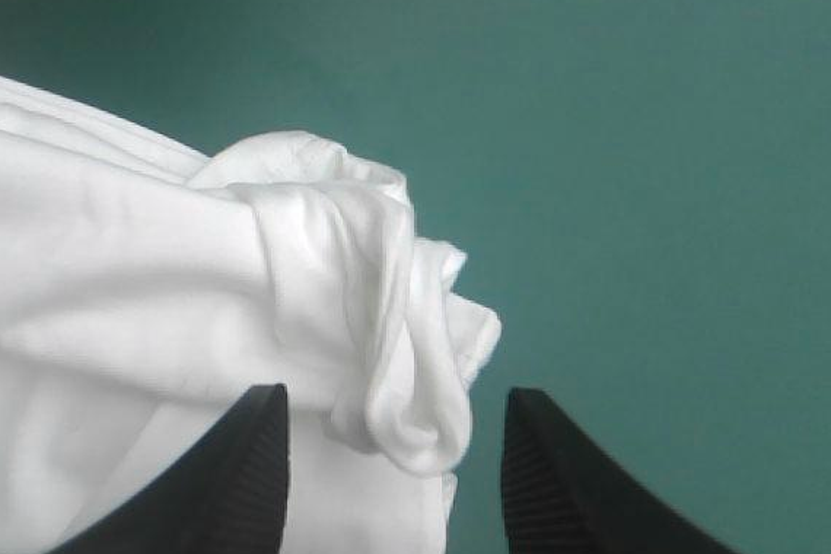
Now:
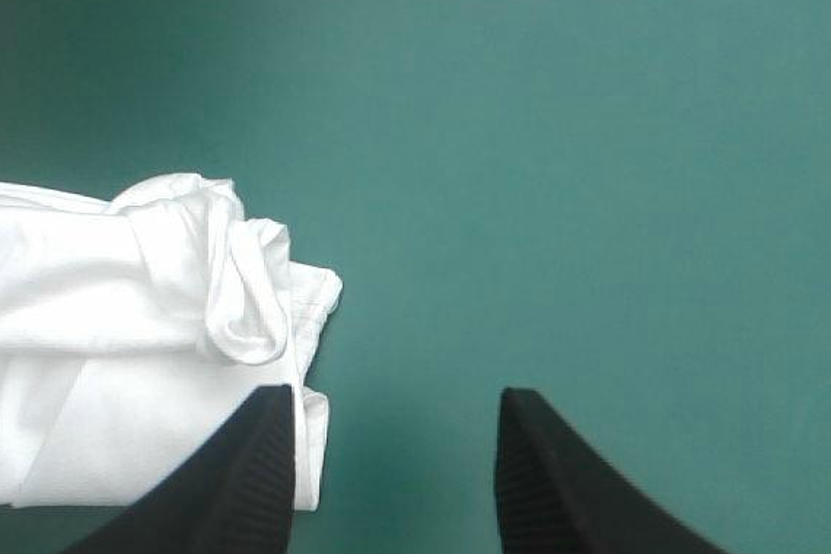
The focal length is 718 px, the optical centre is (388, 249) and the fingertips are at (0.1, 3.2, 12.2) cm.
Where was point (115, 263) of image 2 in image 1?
[229, 272]
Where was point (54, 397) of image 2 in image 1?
[107, 442]
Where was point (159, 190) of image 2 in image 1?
[283, 158]
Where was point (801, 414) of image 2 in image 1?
out of view
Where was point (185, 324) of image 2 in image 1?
[310, 375]
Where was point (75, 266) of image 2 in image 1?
[167, 270]
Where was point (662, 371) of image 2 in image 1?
out of view
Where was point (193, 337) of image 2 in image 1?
[325, 402]
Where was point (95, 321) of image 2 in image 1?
[187, 350]
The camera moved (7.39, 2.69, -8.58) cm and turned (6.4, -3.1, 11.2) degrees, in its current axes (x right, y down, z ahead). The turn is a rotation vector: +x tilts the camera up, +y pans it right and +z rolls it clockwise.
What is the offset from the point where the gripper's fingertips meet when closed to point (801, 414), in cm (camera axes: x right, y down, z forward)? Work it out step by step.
In image 1: out of view, so can't triangulate
Depth by eye ≈ 31.3 cm
Right of the camera ≈ 17.7 cm
Down from the camera ≈ 7.1 cm
Offset = (right, down, depth) − fingertips = (17.7, 7.1, 31.3) − (0.1, 3.2, 12.2) = (17.6, 3.9, 19.1) cm
Would the fingertips close on that exact spot? no
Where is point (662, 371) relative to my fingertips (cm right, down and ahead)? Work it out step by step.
In image 1: out of view, so can't triangulate
Depth by eye ≈ 31.8 cm
Right of the camera = (x − centre x) × depth / focal length = (662 − 388) × 31.8 / 718 = 12.1 cm
Down from the camera = (y − centre y) × depth / focal length = (371 − 249) × 31.8 / 718 = 5.4 cm
Offset = (right, down, depth) − fingertips = (12.1, 5.4, 31.8) − (0.1, 3.2, 12.2) = (12.0, 2.2, 19.6) cm
Would the fingertips close on that exact spot? no
